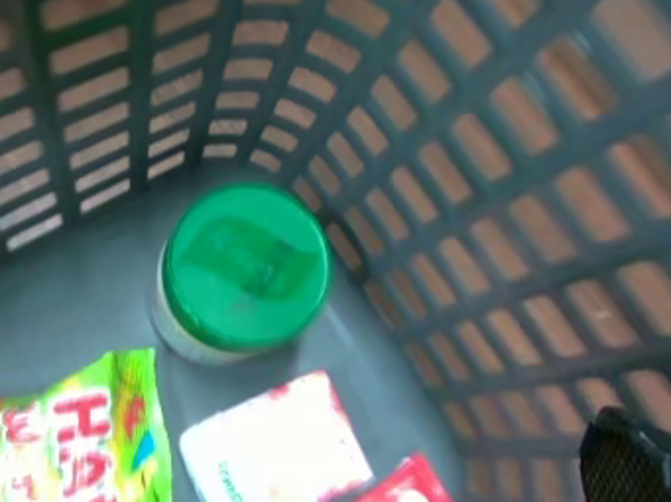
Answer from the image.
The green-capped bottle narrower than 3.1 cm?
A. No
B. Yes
A. No
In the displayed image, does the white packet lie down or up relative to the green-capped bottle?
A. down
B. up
A. down
